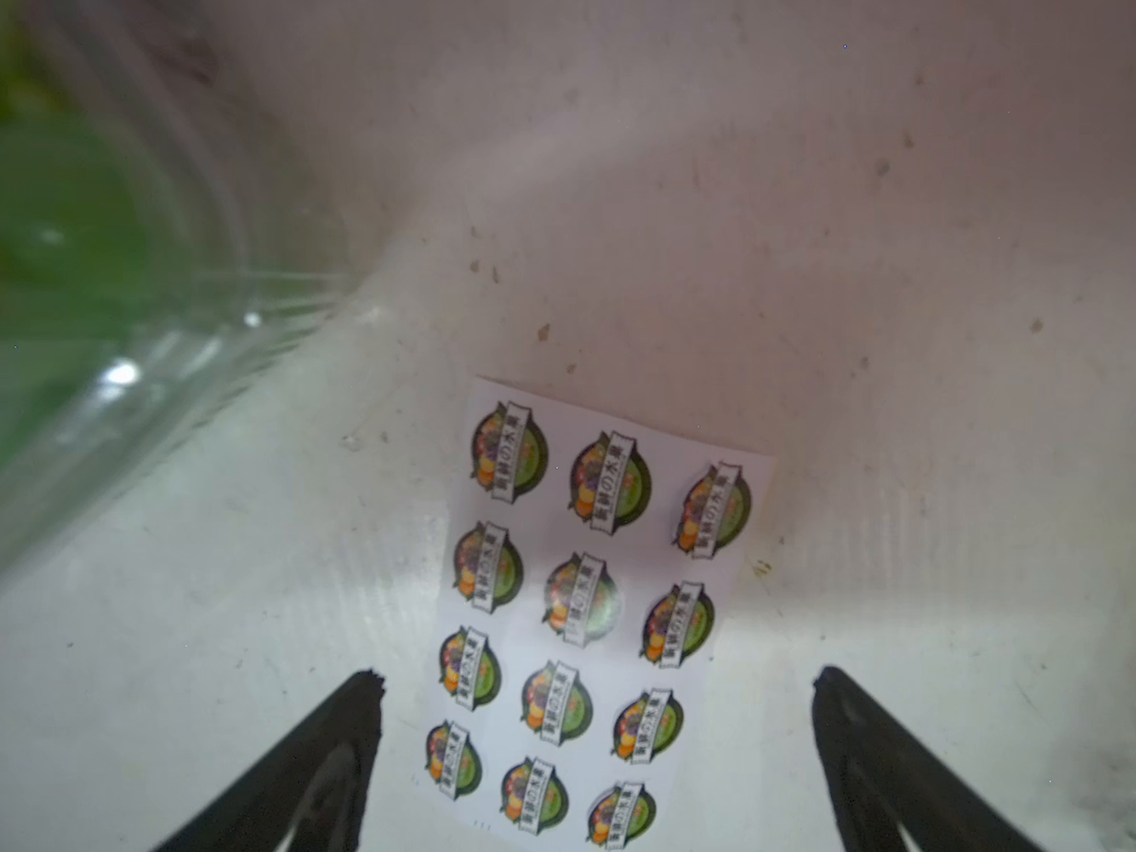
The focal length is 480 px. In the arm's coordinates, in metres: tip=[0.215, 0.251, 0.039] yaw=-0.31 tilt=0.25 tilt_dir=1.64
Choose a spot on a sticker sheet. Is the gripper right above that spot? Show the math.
Sticker sheet: pixel (590, 582)
Going straight down, the gripper lands at: (615, 601)
Error right in the picture: about -0.007 m
Error up in the picture: about 0.004 m
Picture right, in the arm's axes = (cos(yaw), sin(yaw)) = (cos(-0.31), sin(-0.31)) = (0.952, -0.305)
Picture up, in the arm's axes = (-sin(yaw), cos(yaw)) = (0.305, 0.952)
Move = error right * picture right + error up * picture up = -0.007 * (0.952, -0.305) + 0.004 * (0.305, 0.952) = (-0.005, 0.006) m
Target = tip + move = (0.215, 0.251) + (-0.005, 0.006) = (0.210, 0.257) m
Length of the move = sqrt((-0.005)^2 + 0.006^2) = 0.008 m
Lined up (within 0.02 m)? 0.008 < 0.02, so yes
